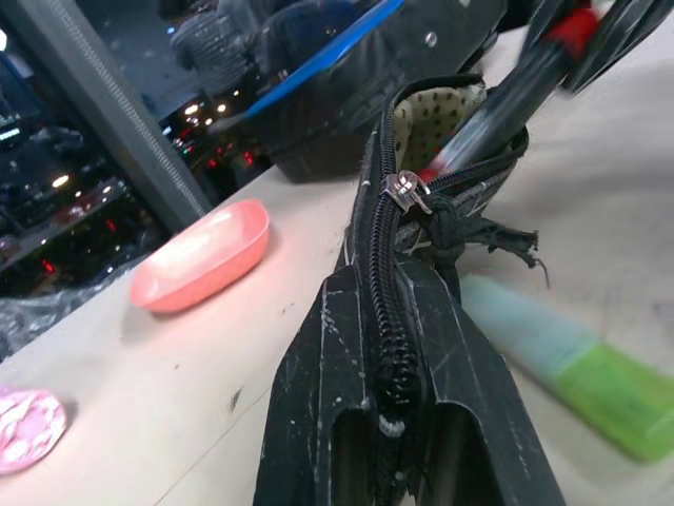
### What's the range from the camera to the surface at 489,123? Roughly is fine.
14 cm.

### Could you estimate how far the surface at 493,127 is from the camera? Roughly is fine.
14 cm.

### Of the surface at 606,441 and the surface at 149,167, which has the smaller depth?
The surface at 606,441.

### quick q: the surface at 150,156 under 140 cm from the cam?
Yes.

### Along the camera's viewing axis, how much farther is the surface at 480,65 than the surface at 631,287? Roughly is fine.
38 cm.

